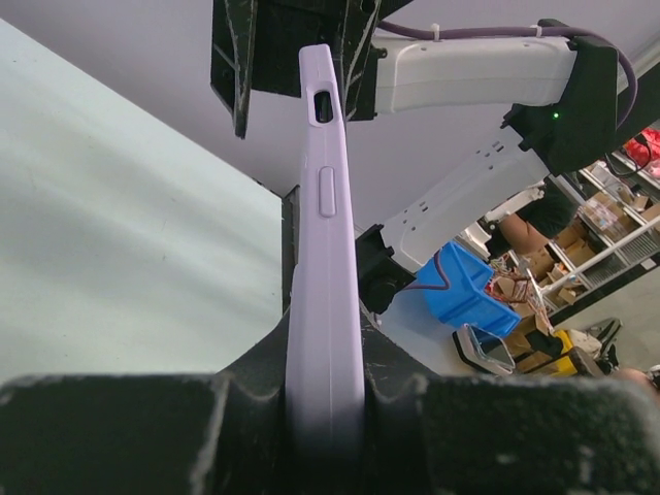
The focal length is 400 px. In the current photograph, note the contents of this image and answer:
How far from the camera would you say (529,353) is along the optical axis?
3627mm

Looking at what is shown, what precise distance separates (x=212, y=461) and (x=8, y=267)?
0.38 meters

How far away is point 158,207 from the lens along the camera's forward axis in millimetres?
487

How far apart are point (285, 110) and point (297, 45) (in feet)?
1.56

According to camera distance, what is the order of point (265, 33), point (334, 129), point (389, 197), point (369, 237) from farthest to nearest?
1. point (389, 197)
2. point (369, 237)
3. point (265, 33)
4. point (334, 129)

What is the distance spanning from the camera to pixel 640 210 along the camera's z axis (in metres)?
3.50

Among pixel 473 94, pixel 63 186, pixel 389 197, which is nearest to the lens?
pixel 473 94

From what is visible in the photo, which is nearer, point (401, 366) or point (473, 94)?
point (401, 366)

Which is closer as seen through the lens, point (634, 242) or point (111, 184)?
point (111, 184)

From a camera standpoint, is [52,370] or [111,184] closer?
[52,370]

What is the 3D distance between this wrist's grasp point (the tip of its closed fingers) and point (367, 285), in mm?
366

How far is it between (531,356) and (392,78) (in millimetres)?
3865

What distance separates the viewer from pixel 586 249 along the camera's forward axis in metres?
3.90

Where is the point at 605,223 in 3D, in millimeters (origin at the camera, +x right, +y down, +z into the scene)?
(2509, -250, 3679)

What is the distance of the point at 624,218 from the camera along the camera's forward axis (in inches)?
141.18

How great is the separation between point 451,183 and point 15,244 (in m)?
0.43

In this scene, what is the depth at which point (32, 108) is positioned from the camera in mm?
446

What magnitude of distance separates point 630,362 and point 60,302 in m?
4.84

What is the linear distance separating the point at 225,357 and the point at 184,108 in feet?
1.51

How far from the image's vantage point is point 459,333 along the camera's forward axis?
852 mm

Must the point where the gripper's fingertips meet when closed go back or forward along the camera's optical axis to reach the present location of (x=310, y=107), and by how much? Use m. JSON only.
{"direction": "back", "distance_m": 0.025}

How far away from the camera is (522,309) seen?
368.0 centimetres

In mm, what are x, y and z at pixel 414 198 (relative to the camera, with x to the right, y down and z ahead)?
(170, -110, 853)

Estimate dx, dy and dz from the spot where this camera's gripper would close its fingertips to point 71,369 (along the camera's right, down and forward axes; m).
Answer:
(-0.197, 0.073, 0.153)

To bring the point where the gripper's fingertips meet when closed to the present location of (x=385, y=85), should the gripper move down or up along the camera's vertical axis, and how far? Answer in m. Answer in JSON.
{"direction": "up", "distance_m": 0.159}

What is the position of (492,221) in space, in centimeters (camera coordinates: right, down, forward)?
(59.7, -11.0, 151.0)

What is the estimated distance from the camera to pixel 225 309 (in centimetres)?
45.6
